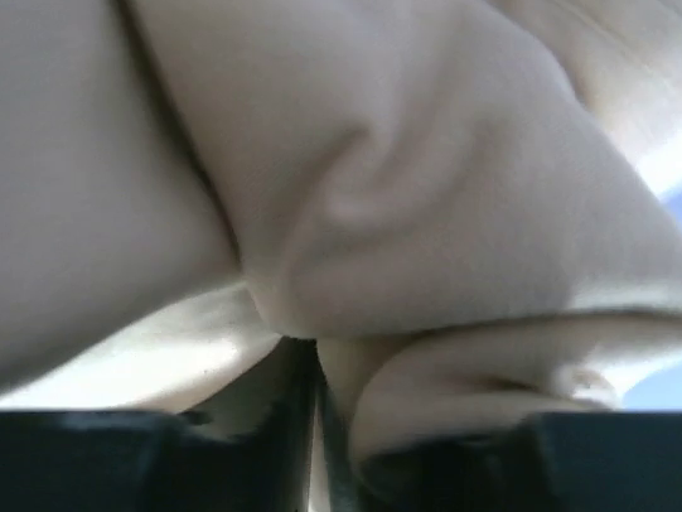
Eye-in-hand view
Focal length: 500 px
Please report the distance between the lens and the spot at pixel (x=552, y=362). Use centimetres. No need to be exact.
7
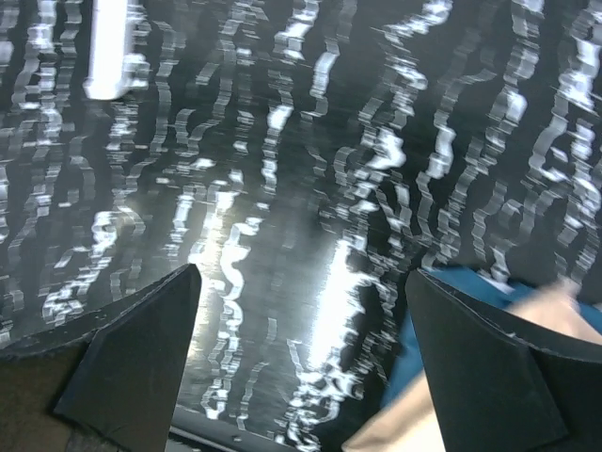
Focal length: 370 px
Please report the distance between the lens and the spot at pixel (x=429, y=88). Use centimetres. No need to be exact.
38
